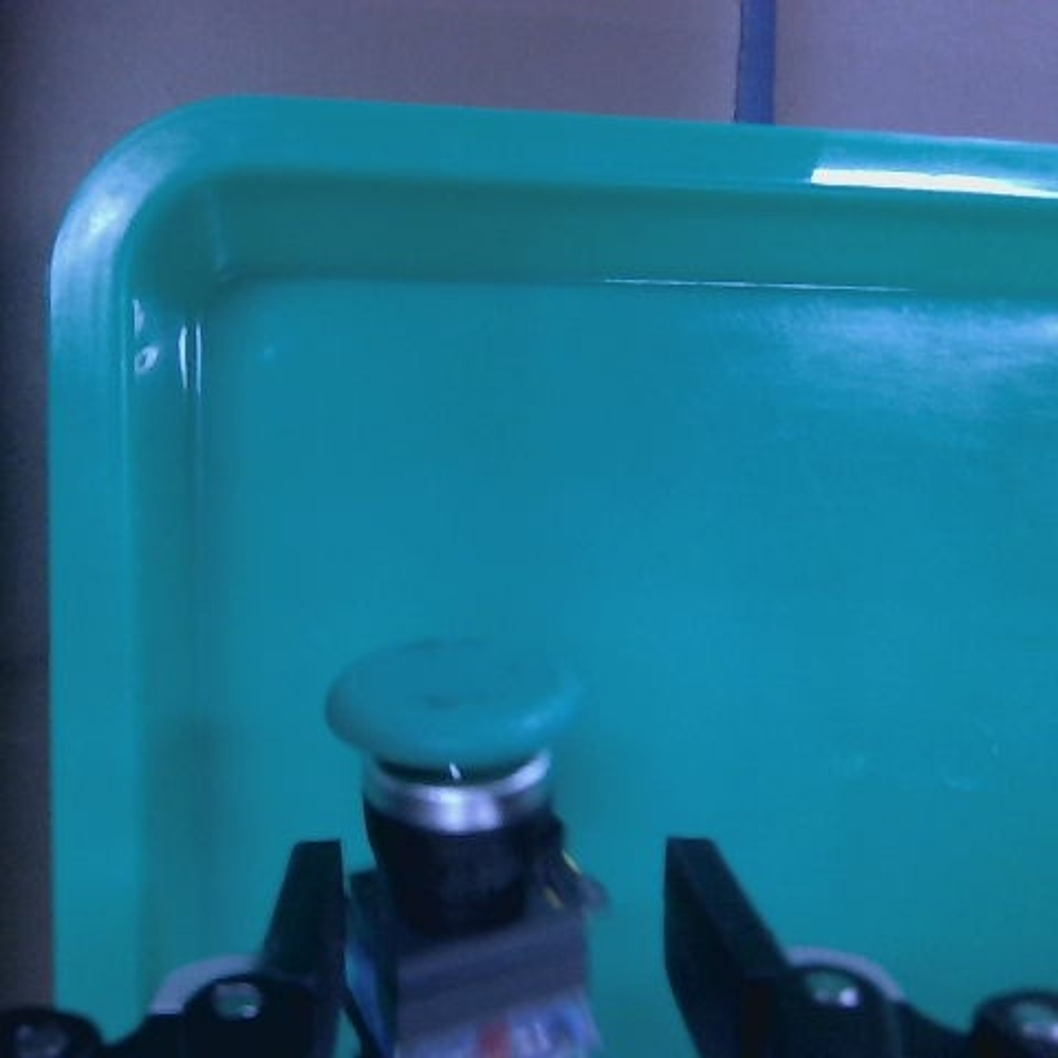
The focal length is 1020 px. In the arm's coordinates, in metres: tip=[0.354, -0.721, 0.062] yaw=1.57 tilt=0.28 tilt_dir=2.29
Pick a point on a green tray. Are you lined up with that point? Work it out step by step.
Green tray: pixel (739, 419)
Spot straight below the gripper: (505, 905)
Gap right in the picture ≈ 0.073 m
Gap up in the picture ≈ 0.088 m
Picture right, in the arm's axes = (cos(yaw), sin(yaw)) = (cos(1.57), sin(1.57)) = (0.001, 1.000)
Picture up, in the arm's axes = (-sin(yaw), cos(yaw)) = (-1.000, 0.001)
Move = gap right * picture right + gap up * picture up = 0.073 * (0.001, 1.000) + 0.088 * (-1.000, 0.001) = (-0.088, 0.073) m
New position = tip + move = (0.354, -0.721) + (-0.088, 0.073) = (0.266, -0.648) m
Length of the move = sqrt((-0.088)^2 + 0.073^2) = 0.114 m
Lined up (within 0.02 m)? 0.114 >= 0.02, so no
